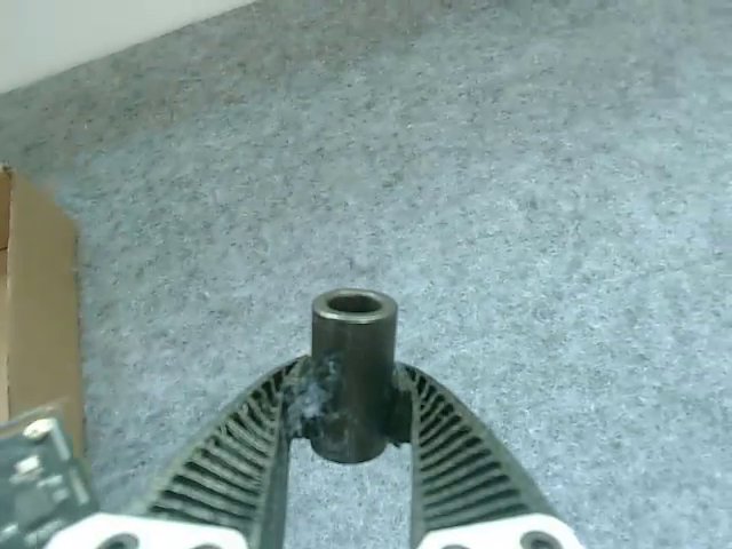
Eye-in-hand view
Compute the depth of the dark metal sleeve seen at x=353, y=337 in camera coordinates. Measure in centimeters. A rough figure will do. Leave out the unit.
10
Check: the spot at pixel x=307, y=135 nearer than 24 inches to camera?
Yes
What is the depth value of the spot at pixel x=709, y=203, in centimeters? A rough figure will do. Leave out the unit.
25
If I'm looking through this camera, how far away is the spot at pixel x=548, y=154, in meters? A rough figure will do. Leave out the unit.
0.28
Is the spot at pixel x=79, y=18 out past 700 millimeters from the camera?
No
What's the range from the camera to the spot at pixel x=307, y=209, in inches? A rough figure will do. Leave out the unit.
11
